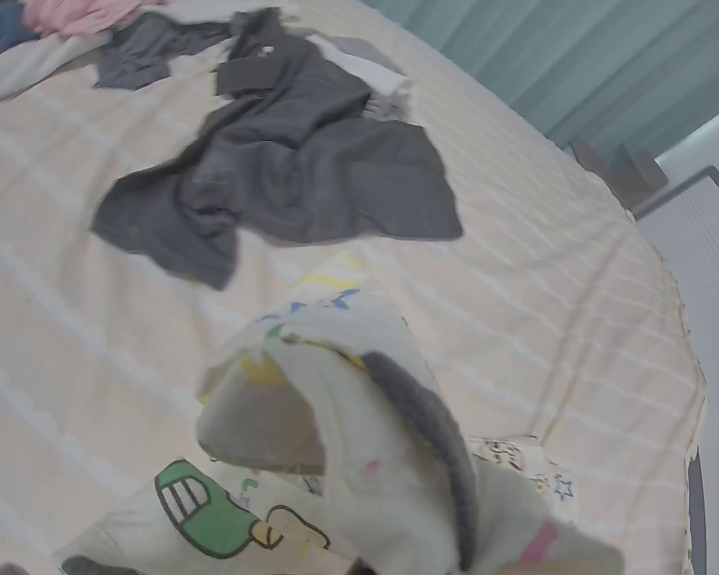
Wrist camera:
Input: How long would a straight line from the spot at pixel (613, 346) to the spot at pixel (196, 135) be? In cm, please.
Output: roughly 71.9 cm
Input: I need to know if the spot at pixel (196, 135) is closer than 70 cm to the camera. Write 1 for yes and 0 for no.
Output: 1
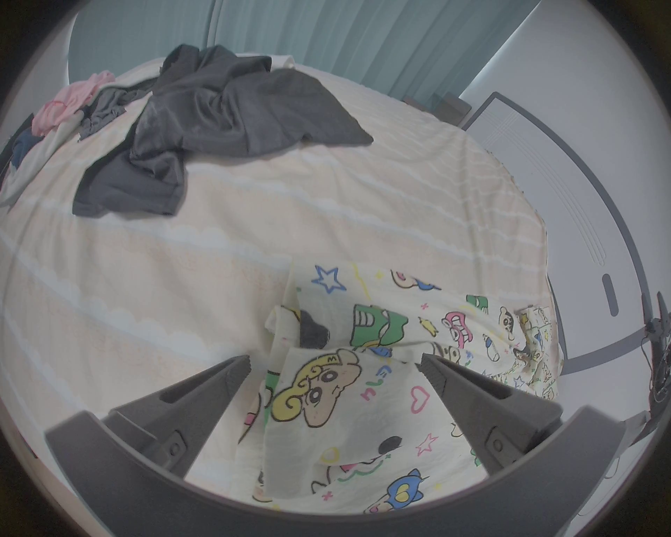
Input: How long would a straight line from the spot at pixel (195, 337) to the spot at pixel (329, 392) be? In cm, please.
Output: roughly 9.1 cm
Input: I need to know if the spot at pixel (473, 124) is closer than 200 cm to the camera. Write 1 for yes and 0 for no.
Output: 1
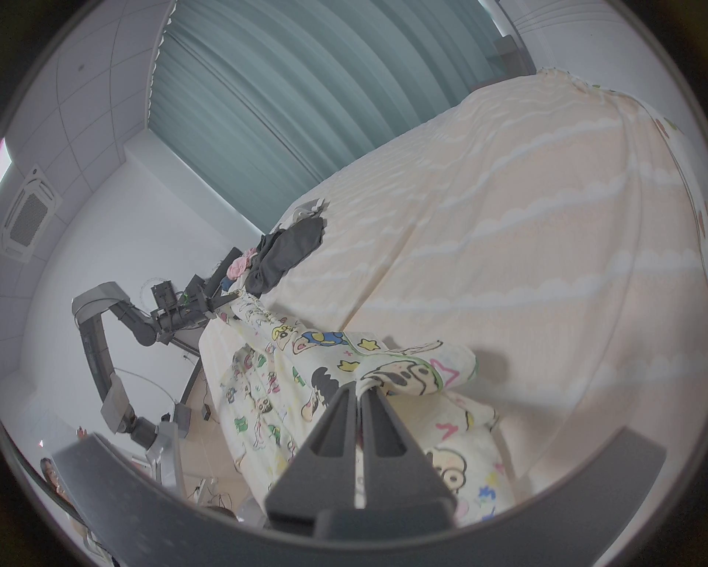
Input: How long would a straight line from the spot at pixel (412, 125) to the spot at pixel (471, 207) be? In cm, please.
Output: roughly 129.4 cm
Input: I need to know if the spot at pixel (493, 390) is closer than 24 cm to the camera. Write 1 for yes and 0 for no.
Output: 1
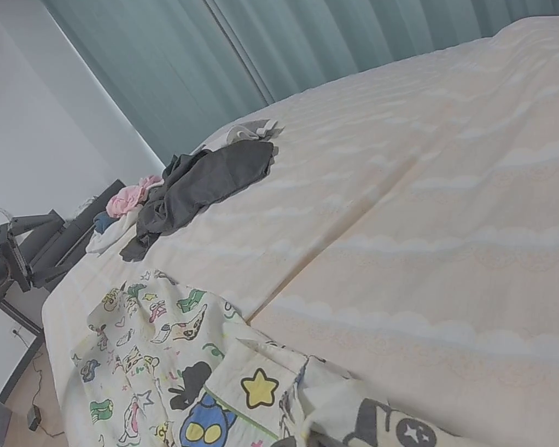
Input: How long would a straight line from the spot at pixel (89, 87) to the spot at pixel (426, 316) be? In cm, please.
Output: roughly 323.8 cm
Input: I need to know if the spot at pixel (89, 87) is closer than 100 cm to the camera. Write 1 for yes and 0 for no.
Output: 0
